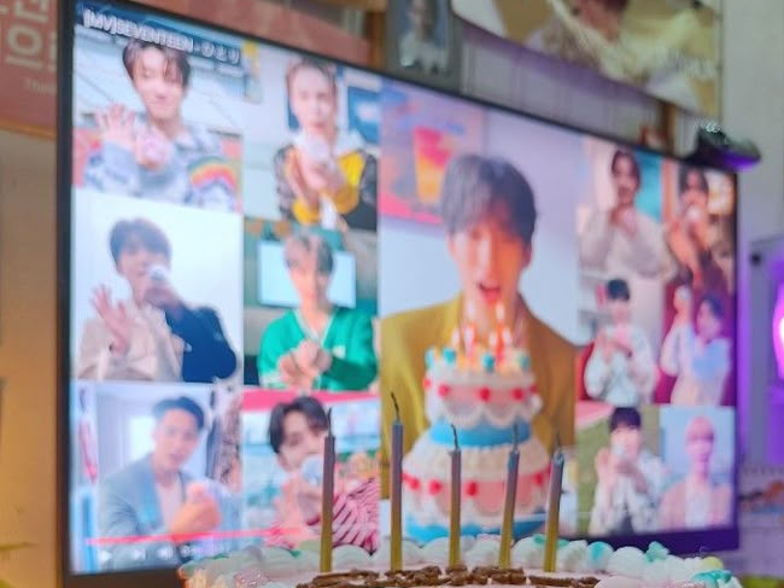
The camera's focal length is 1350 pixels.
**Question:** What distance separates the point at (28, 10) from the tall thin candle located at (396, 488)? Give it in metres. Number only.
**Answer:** 0.296

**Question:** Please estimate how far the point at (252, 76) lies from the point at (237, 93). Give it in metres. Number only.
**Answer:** 0.011

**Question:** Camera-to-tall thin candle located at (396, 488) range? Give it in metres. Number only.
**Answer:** 0.439

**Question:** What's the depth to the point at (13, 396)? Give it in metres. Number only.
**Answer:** 0.588

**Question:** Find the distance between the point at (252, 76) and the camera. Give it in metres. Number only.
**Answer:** 0.583

